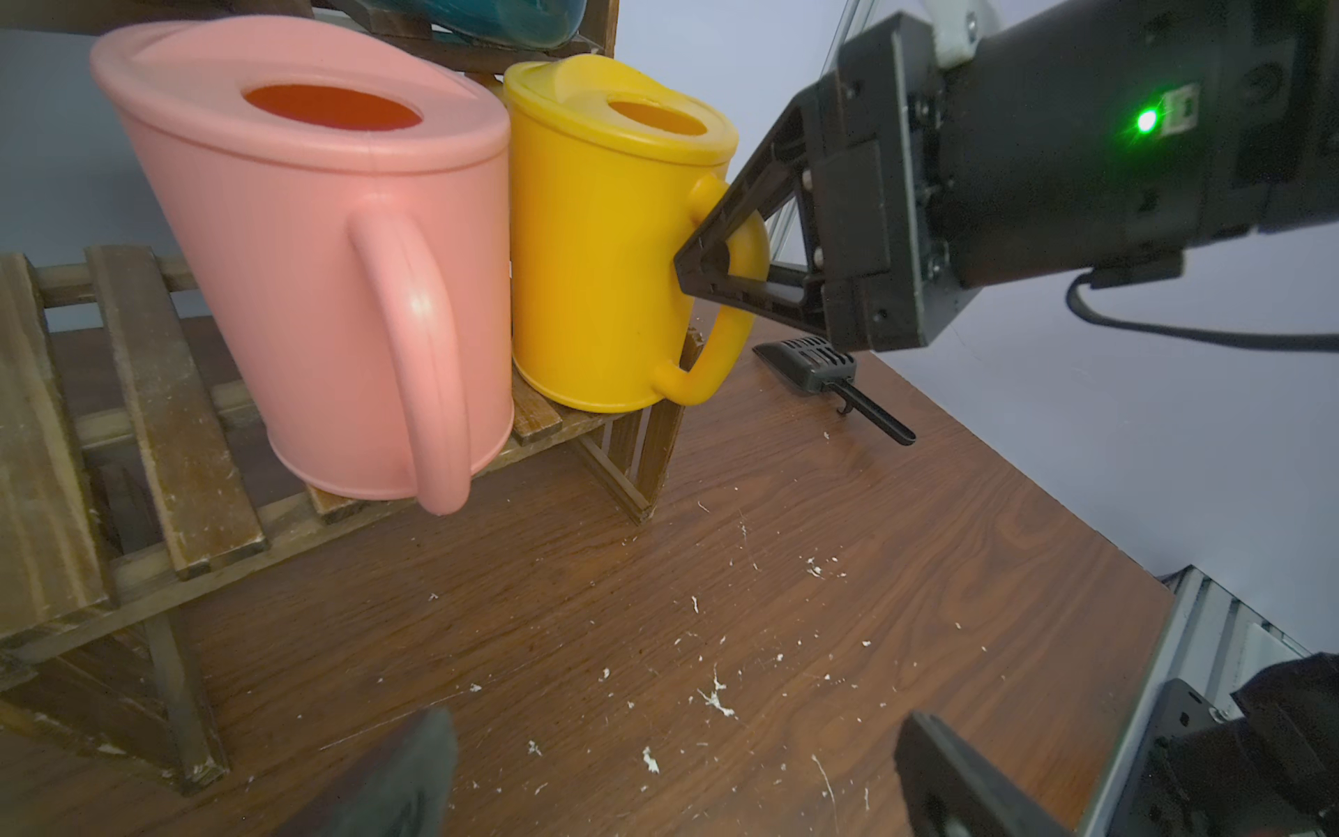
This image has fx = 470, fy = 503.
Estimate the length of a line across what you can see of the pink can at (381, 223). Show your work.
True span ≈ 9.0 cm
Edges: (209, 307), (506, 164)
Apparent span = √((506 − 209)² + (307 − 164)²) = 330 px
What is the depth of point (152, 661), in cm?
24.2
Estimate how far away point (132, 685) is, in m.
0.214
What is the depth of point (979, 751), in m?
0.344
